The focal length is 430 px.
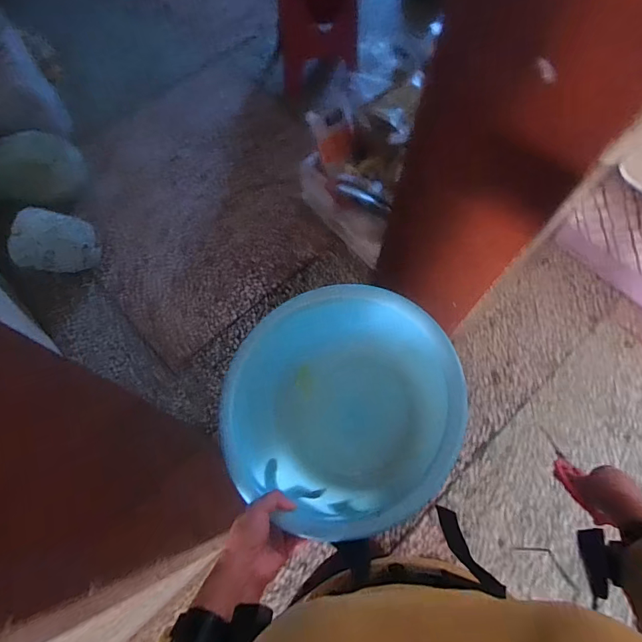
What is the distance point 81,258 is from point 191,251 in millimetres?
362

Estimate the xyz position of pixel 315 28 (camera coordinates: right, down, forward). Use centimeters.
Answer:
(-2.2, -112.8, 166.4)

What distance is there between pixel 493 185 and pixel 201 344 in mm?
1012

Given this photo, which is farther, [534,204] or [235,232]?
[235,232]

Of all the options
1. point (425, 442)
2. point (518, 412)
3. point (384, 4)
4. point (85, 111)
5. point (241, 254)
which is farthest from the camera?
point (384, 4)

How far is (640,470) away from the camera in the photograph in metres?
1.301

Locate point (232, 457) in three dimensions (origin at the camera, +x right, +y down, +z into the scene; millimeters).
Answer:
(-110, 169, 535)

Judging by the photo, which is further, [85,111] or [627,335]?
[85,111]

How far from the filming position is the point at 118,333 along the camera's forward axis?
1.457 metres

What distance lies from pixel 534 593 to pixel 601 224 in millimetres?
1125

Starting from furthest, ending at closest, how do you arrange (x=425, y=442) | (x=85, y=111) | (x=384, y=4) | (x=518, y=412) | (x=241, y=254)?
(x=384, y=4) > (x=85, y=111) > (x=241, y=254) > (x=518, y=412) > (x=425, y=442)

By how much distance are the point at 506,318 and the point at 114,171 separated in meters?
1.588

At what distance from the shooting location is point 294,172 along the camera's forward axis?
1.709 metres

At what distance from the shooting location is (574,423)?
135.1 centimetres

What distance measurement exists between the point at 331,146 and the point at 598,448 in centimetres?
128.0

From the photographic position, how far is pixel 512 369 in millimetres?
1431

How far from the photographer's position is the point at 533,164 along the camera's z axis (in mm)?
766

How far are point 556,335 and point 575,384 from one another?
173mm

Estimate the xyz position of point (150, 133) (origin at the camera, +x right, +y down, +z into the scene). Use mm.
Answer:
(-717, -790, 1817)

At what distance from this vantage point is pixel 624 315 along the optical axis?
1483 millimetres

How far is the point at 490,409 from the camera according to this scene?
1380 mm

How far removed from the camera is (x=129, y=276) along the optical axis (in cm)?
154.4
